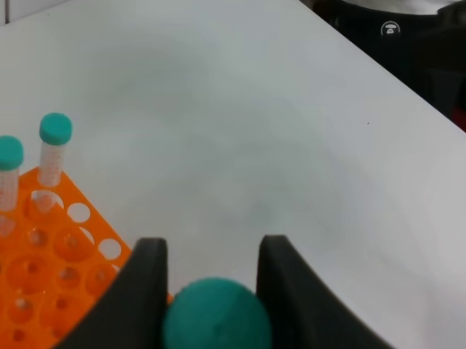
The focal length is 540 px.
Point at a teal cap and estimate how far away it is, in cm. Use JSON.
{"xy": [217, 327], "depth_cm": 9.3}
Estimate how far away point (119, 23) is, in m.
0.531
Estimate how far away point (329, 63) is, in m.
0.578
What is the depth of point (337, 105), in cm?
53.9
